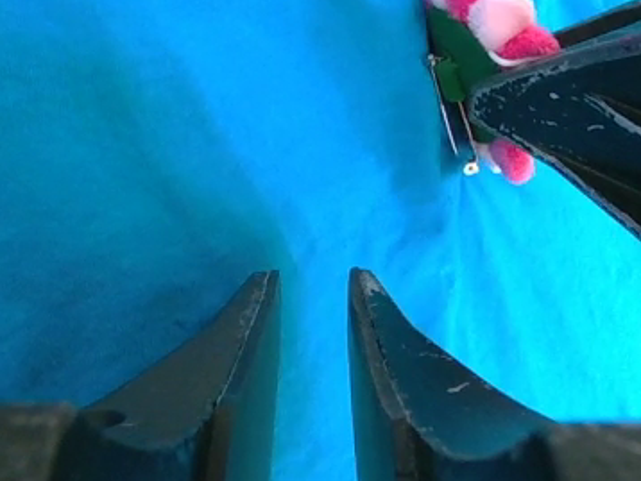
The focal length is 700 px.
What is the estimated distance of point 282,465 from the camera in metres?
0.16

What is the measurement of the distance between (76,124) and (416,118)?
0.11 m

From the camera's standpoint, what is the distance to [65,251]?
0.396ft

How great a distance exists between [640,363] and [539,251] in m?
0.10

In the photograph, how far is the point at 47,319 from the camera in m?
0.12

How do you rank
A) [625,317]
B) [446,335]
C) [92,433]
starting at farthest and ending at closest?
[625,317] → [446,335] → [92,433]

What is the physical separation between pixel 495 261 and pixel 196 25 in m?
0.13

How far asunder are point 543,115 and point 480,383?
0.11 meters

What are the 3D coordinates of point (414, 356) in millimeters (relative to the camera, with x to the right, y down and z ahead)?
(13, 16, 97)

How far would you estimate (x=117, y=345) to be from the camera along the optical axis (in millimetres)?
127

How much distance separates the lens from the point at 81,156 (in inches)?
4.87

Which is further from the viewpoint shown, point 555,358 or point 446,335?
point 555,358

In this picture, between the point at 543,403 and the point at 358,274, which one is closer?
the point at 358,274

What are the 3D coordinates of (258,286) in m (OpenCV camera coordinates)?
(-0.012, 0.009, 0.132)

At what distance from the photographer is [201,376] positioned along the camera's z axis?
90 mm

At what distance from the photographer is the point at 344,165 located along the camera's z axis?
18.0 centimetres

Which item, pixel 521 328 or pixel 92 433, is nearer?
pixel 92 433

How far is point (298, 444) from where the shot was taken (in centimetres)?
16.1

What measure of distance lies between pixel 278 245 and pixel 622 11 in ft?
0.33

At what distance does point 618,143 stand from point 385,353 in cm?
10.1

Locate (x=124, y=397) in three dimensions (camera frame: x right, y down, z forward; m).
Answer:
(-0.023, 0.018, 0.082)

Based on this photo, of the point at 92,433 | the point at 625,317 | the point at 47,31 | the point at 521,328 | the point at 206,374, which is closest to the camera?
the point at 92,433

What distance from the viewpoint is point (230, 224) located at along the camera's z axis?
0.15 metres
